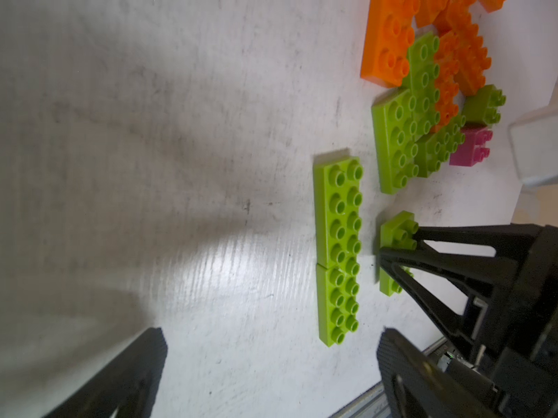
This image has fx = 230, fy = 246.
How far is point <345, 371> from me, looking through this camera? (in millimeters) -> approximately 217 mm
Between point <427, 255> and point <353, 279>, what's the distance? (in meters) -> approximately 0.055 m
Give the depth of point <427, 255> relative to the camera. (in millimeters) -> approximately 172 mm
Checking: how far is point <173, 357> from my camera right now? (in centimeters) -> approximately 11.1 cm
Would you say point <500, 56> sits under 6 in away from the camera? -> no
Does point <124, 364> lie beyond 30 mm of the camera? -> yes
